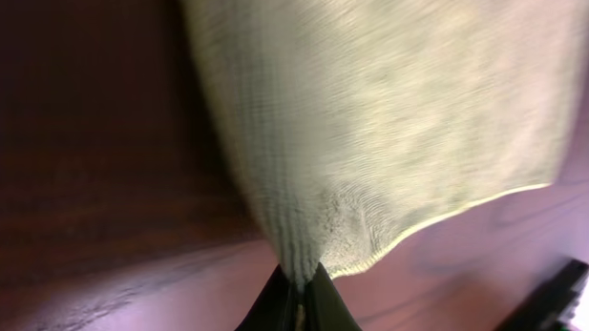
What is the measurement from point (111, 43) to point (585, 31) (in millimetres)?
342

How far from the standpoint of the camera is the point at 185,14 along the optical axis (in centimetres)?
8.0

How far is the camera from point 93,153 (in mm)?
75

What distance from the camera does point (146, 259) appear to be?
3.53 inches

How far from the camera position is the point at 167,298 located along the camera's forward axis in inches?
3.81

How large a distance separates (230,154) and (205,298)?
50 millimetres

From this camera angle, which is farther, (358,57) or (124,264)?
(358,57)

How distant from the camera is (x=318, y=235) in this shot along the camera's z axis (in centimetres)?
13.0

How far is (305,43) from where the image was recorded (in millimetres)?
102

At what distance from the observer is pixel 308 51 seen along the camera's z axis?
4.10 inches

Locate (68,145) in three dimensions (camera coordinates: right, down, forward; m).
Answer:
(-0.052, -0.005, 0.072)

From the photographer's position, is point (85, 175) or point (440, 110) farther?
point (440, 110)

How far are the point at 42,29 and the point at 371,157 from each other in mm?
116

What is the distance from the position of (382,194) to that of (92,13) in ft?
0.42

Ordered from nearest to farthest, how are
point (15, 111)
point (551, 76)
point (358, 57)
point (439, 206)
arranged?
point (15, 111)
point (358, 57)
point (439, 206)
point (551, 76)

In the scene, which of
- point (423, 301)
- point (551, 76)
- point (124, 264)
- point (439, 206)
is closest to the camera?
point (124, 264)

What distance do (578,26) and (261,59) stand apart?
284mm

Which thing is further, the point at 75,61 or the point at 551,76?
the point at 551,76

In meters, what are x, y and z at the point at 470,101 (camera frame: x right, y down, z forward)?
(0.100, -0.036, 0.174)

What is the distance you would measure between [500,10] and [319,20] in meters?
0.13

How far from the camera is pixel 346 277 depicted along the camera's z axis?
15.1 cm

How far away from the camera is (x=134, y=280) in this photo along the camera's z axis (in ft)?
0.29

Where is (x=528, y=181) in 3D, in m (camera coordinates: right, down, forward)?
(0.205, 0.014, 0.267)
